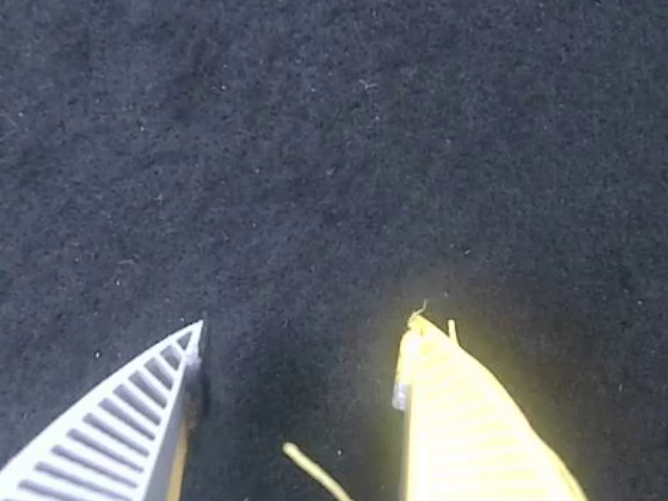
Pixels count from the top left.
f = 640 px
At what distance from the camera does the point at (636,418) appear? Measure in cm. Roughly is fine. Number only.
17
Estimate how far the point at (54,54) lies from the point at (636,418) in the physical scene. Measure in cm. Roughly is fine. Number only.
17
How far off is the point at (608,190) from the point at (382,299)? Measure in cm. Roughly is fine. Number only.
7
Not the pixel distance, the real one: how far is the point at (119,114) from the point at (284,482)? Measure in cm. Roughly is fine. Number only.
10
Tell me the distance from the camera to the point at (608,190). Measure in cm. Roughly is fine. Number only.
18
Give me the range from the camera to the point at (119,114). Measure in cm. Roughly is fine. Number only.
16
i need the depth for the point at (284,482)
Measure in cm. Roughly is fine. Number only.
15
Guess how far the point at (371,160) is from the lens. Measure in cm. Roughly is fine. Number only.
17
